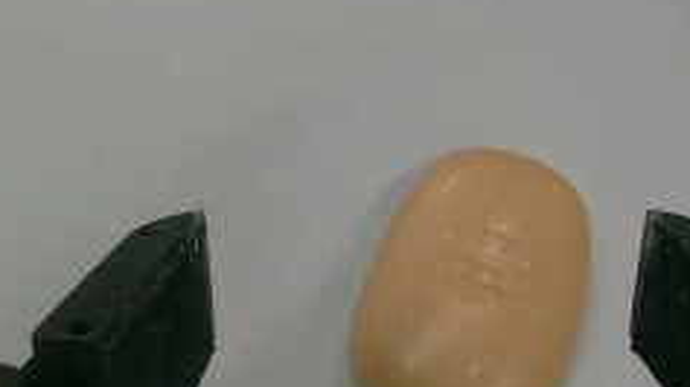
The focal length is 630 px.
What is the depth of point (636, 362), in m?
0.18
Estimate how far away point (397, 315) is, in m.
0.17
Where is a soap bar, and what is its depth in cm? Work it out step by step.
Pixel: (473, 295)
Edges: (374, 262), (576, 338)
Size in the image = √((576 − 374)² + (338 − 262)²) = 216 px
Actual size ≈ 5.7 cm
Distance = focal length × actual size ÷ size in the image = 630 × 5.7 ÷ 216 = 16.6 cm
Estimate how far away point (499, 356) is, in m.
0.16
